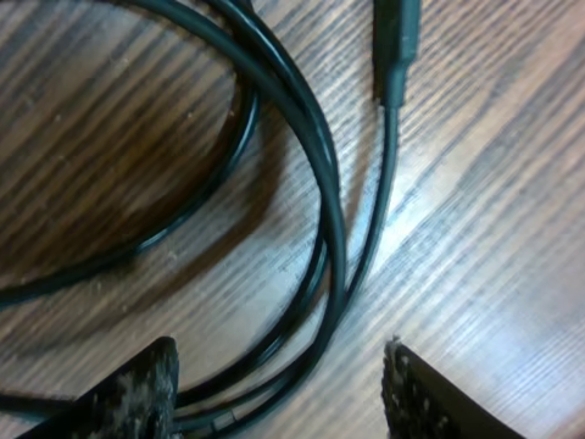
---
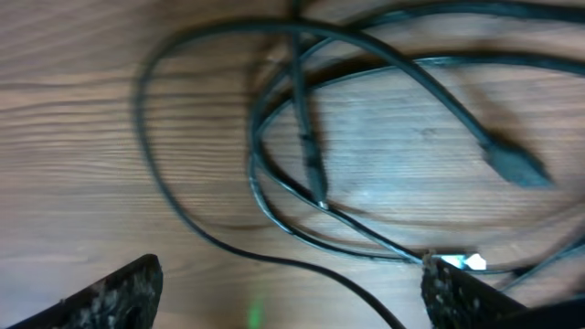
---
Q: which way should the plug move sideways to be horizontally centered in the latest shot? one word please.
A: Left
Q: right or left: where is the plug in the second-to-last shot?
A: Right
